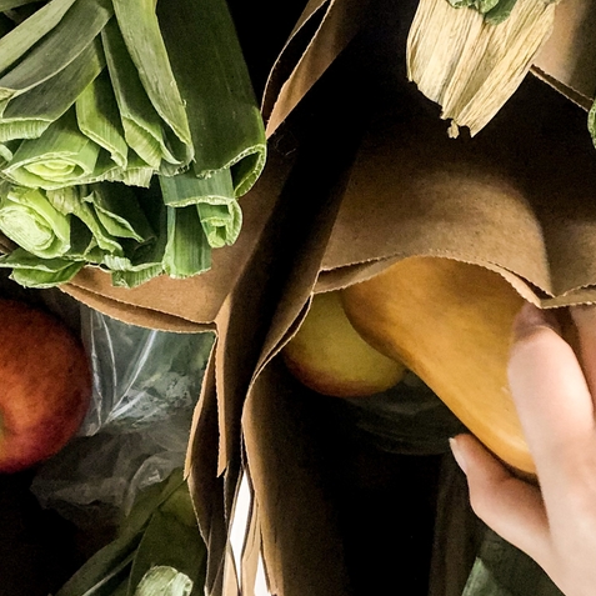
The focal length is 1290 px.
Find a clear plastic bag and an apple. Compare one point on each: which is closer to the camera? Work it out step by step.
Clear plastic bag: pixel (126, 420), depth ≈ 66.0 cm
Apple: pixel (0, 385), depth ≈ 55.9 cm
Depths: 55.9 < 66.0
Closer to the camera: apple
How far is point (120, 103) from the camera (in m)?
0.39
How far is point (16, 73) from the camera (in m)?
0.38
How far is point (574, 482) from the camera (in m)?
0.40
